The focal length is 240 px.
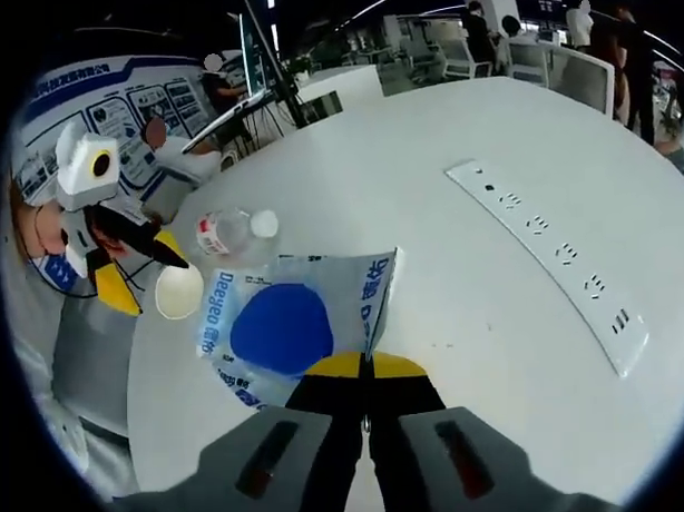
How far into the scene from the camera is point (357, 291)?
0.483 ft

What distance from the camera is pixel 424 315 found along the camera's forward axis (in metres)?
0.163

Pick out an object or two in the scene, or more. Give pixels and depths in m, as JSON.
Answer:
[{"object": "power strip", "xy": [548, 254], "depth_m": 0.145}]

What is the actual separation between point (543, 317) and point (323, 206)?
0.265 m

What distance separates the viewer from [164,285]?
22.2 centimetres

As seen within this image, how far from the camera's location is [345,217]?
0.865 feet

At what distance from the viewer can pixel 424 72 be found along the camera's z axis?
3126 mm

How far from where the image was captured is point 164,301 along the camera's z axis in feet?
0.731

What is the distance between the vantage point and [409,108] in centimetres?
44.6

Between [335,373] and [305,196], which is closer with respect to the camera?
[335,373]

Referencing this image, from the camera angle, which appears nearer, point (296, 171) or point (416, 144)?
point (416, 144)

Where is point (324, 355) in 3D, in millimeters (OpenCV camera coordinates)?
(-12, 63, 139)

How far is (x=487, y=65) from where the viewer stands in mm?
1619

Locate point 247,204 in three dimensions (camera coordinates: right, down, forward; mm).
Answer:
(-166, -89, 383)

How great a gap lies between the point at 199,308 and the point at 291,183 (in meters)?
0.240

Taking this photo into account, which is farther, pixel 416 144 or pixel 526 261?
pixel 416 144

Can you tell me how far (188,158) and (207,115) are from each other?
11.478 ft

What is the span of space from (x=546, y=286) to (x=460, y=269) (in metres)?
0.077
